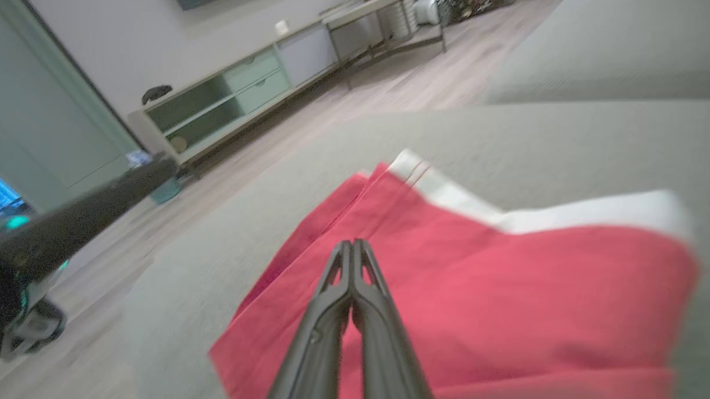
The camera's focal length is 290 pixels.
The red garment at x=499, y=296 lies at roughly 0.115 metres from the camera.
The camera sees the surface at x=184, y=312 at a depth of 0.275 metres.
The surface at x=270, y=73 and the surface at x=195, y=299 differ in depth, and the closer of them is the surface at x=195, y=299.
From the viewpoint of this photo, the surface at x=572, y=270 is 0.110 metres away.
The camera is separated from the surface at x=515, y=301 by 0.110 metres.
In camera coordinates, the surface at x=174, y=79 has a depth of 2.057 metres.
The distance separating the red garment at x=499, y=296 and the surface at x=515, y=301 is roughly 0.006 metres.
